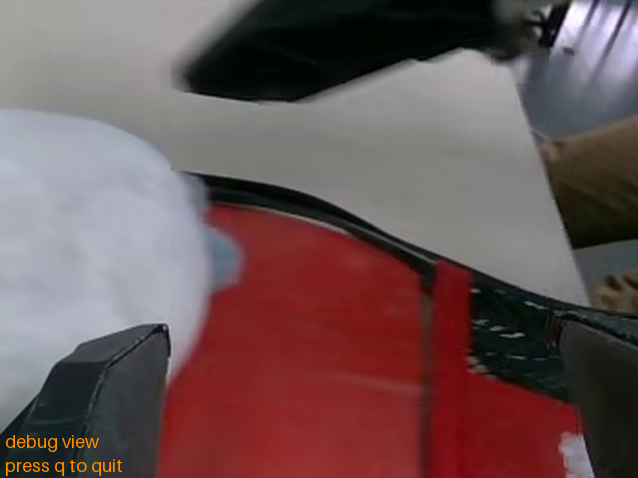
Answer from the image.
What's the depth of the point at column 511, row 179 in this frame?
0.335 m.
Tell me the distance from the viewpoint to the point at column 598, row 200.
0.916 m.
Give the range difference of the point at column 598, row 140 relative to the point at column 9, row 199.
0.786 m.
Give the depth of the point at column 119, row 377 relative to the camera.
0.080 m.
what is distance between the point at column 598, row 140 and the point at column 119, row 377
0.939 m.
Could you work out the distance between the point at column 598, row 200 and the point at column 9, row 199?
0.880 m.
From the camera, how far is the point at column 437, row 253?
0.279 m.
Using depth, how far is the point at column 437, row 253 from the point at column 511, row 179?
0.078 m.
